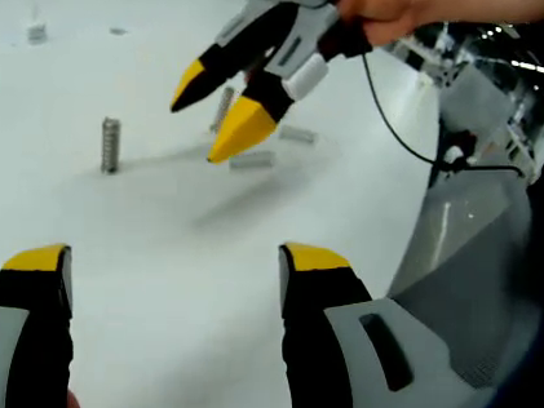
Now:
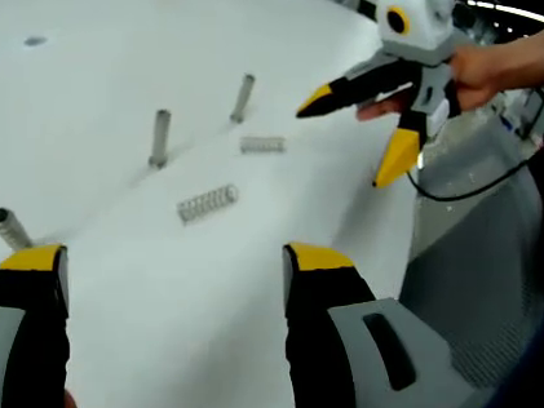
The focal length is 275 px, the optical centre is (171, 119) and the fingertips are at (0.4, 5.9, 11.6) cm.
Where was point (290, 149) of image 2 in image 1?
[318, 142]
